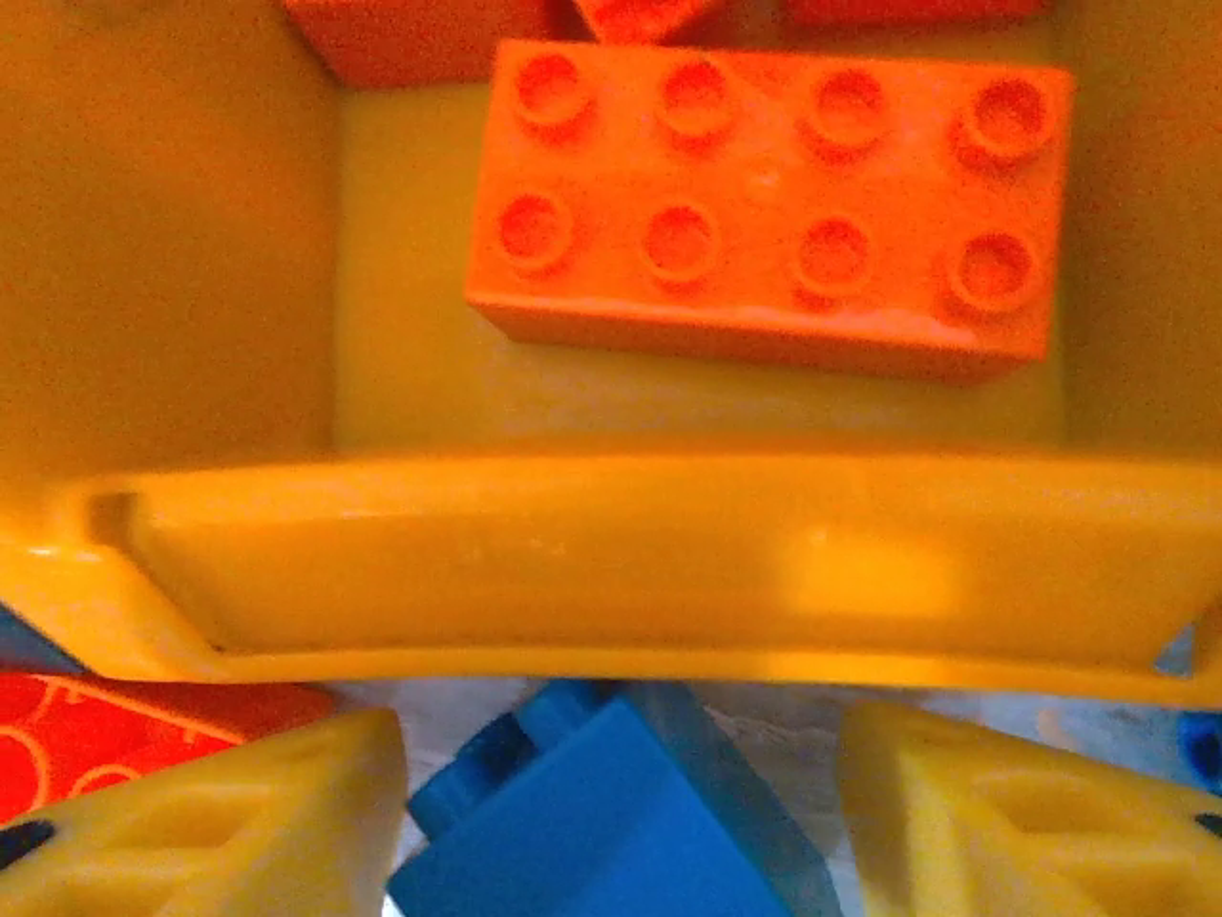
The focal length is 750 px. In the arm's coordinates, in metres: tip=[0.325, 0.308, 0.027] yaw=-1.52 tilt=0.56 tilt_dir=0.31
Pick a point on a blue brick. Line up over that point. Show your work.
Blue brick: at (573, 851)
Going straight down, the gripper lands at: (622, 741)
Gap right in the picture ≈ -0.001 m
Gap up in the picture ≈ -0.004 m
Picture right, in the arm's axes = (cos(yaw), sin(yaw)) = (cos(-1.52), sin(-1.52)) = (0.051, -0.999)
Picture up, in the arm's axes = (-sin(yaw), cos(yaw)) = (0.999, 0.051)
Move = gap right × picture right + gap up × picture up = -0.001 × (0.051, -0.999) + (-0.004) × (0.999, 0.051) = (-0.004, 0.001) m
New position = tip + move = (0.325, 0.308) + (-0.004, 0.001) = (0.321, 0.309) m
Length of the move = √((-0.004)² + 0.001²) = 0.004 m
Already lined up (within 0.02 m)? 0.004 < 0.02, so yes
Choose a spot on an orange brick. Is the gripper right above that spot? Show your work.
Orange brick: at (764, 211)
Going straight down, the gripper lands at: (622, 741)
Gap right in the picture ≈ 0.019 m
Gap up in the picture ≈ 0.061 m
Picture right, in the arm's axes = (cos(yaw), sin(yaw)) = (cos(-1.52), sin(-1.52)) = (0.051, -0.999)
Picture up, in the arm's axes = (-sin(yaw), cos(yaw)) = (0.999, 0.051)
Move = gap right × picture right + gap up × picture up = 0.019 × (0.051, -0.999) + 0.061 × (0.999, 0.051) = (0.062, -0.016) m
New position = tip + move = (0.325, 0.308) + (0.062, -0.016) = (0.387, 0.292) m
Length of the move = √(0.062² + (-0.016)²) = 0.064 m
Lined up (within 0.02 m)? 0.064 ≥ 0.02, so no
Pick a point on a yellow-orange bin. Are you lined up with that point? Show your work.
Yellow-orange bin: at (650, 564)
Going straight down, the gripper lands at: (622, 741)
Gap right in the picture ≈ 0.008 m
Gap up in the picture ≈ 0.024 m
Picture right, in the arm's axes = (cos(yaw), sin(yaw)) = (cos(-1.52), sin(-1.52)) = (0.051, -0.999)
Picture up, in the arm's axes = (-sin(yaw), cos(yaw)) = (0.999, 0.051)
Move = gap right × picture right + gap up × picture up = 0.008 × (0.051, -0.999) + 0.024 × (0.999, 0.051) = (0.024, -0.007) m
New position = tip + move = (0.325, 0.308) + (0.024, -0.007) = (0.349, 0.301) m
Length of the move = √(0.024² + (-0.007)²) = 0.025 m
Lined up (within 0.02 m)? 0.025 ≥ 0.02, so no
